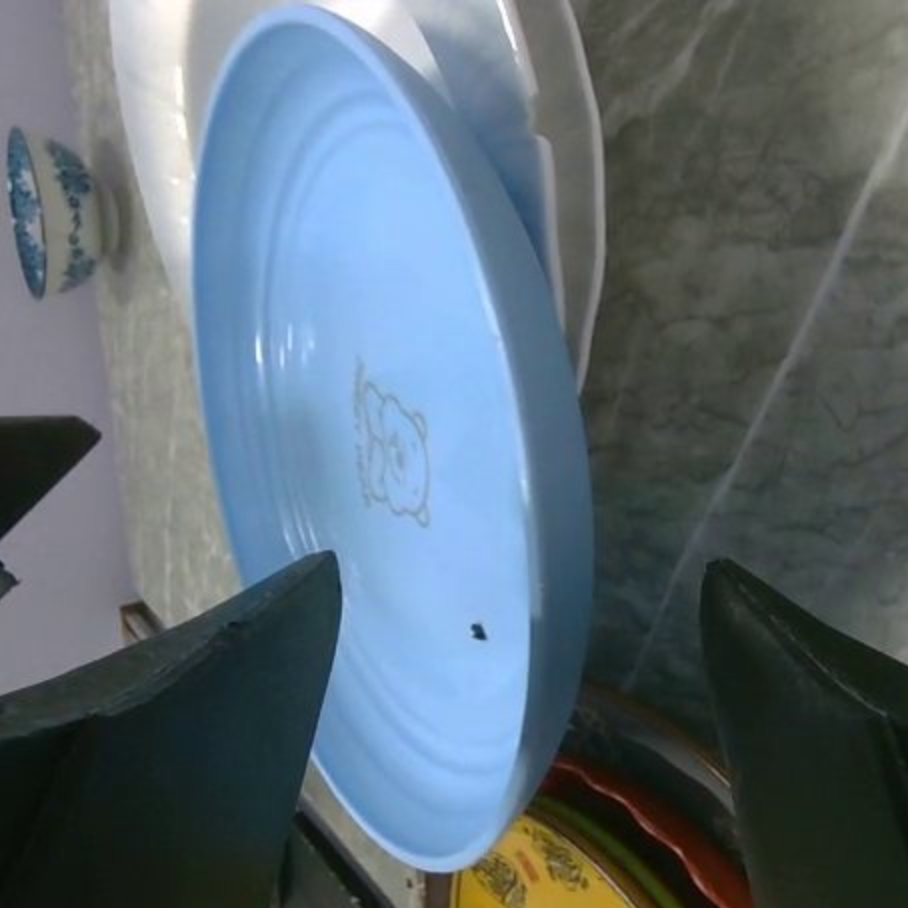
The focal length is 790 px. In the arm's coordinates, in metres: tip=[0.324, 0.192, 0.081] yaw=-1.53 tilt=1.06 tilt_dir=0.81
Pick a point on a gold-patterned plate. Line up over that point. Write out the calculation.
Gold-patterned plate: pixel (535, 901)
Going straight down, the gripper lands at: (741, 517)
Error right in the picture: about -0.054 m
Error up in the picture: about -0.131 m
Picture right, in the arm's axes = (cos(yaw), sin(yaw)) = (cos(-1.53), sin(-1.53)) = (0.041, -0.999)
Picture up, in the arm's axes = (-sin(yaw), cos(yaw)) = (0.999, 0.041)
Move = error right * picture right + error up * picture up = -0.054 * (0.041, -0.999) + (-0.131) * (0.999, 0.041) = (-0.133, 0.049) m
New position = tip + move = (0.324, 0.192) + (-0.133, 0.049) = (0.191, 0.241) m
Length of the move = sqrt((-0.133)^2 + 0.049^2) = 0.142 m
Lined up before moving (within 0.02 m)? 0.142 >= 0.02, so no
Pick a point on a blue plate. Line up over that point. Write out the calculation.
Blue plate: pixel (393, 411)
Going straight down, the gripper lands at: (741, 517)
Error right in the picture: about -0.067 m
Error up in the picture: about 0.024 m
Picture right, in the arm's axes = (cos(yaw), sin(yaw)) = (cos(-1.53), sin(-1.53)) = (0.041, -0.999)
Picture up, in the arm's axes = (-sin(yaw), cos(yaw)) = (0.999, 0.041)
Move = error right * picture right + error up * picture up = -0.067 * (0.041, -0.999) + 0.024 * (0.999, 0.041) = (0.021, 0.068) m
New position = tip + move = (0.324, 0.192) + (0.021, 0.068) = (0.345, 0.260) m
Length of the move = sqrt(0.021^2 + 0.068^2) = 0.071 m
Lined up before moving (within 0.02 m)? 0.071 >= 0.02, so no
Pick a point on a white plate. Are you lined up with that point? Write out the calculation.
White plate: pixel (171, 41)
Going straight down, the gripper lands at: (741, 517)
Error right in the picture: about -0.152 m
Error up in the picture: about 0.129 m
Picture right, in the arm's axes = (cos(yaw), sin(yaw)) = (cos(-1.53), sin(-1.53)) = (0.041, -0.999)
Picture up, in the arm's axes = (-sin(yaw), cos(yaw)) = (0.999, 0.041)
Move = error right * picture right + error up * picture up = -0.152 * (0.041, -0.999) + 0.129 * (0.999, 0.041) = (0.123, 0.157) m
New position = tip + move = (0.324, 0.192) + (0.123, 0.157) = (0.447, 0.349) m
Length of the move = sqrt(0.123^2 + 0.157^2) = 0.199 m
Lined up (within 0.02 m)? 0.199 >= 0.02, so no
